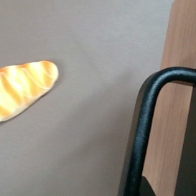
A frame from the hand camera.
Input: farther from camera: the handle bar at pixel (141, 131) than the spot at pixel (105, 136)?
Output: No
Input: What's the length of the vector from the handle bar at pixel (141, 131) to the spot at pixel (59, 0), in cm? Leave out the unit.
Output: 31.2
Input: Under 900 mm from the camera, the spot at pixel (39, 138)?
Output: Yes
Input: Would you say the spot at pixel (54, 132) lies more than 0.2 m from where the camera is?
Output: Yes
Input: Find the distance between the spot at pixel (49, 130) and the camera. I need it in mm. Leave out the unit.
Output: 382
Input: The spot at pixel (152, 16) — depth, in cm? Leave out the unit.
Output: 40.7
